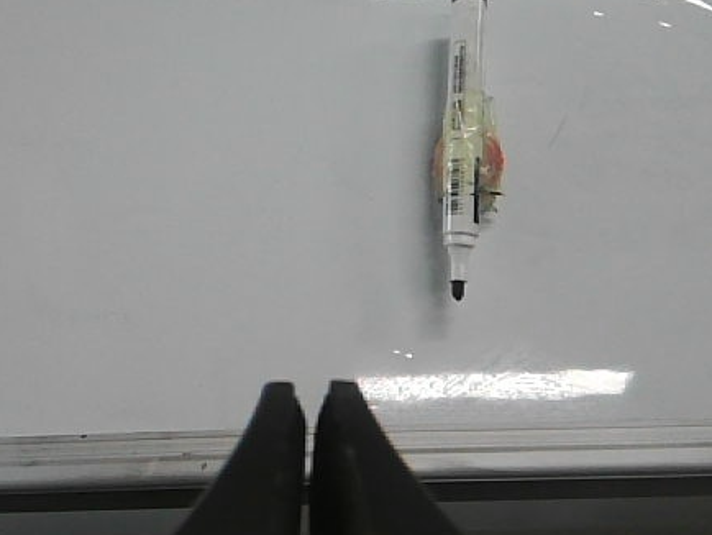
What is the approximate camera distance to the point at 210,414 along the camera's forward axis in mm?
325

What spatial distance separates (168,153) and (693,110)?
23.4 centimetres

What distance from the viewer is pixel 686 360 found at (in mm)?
342

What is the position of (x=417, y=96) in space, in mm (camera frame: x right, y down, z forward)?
(28, -77, 362)

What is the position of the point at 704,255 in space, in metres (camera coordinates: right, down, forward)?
(0.146, -0.006, 0.352)

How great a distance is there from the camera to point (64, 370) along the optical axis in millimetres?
325

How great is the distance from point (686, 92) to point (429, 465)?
20.1cm

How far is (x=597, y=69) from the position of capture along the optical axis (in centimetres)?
37.0

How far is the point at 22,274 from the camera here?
332 mm

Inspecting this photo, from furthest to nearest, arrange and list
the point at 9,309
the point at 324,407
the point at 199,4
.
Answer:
the point at 199,4 > the point at 9,309 > the point at 324,407

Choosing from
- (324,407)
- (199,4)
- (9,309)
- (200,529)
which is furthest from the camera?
(199,4)

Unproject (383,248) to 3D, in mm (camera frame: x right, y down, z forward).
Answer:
(11, -8, 345)

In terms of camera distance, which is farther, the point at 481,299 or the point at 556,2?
the point at 556,2

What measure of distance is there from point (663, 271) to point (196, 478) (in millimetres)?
209

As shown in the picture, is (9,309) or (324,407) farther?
(9,309)

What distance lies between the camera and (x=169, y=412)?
32.4 cm

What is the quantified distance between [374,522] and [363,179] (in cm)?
27.9

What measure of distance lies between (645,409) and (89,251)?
23.6 centimetres

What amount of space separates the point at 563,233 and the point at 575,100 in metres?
0.063

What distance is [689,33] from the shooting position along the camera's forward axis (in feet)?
1.236

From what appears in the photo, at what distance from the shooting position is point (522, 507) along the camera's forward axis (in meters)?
0.343

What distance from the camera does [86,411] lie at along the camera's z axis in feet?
1.056
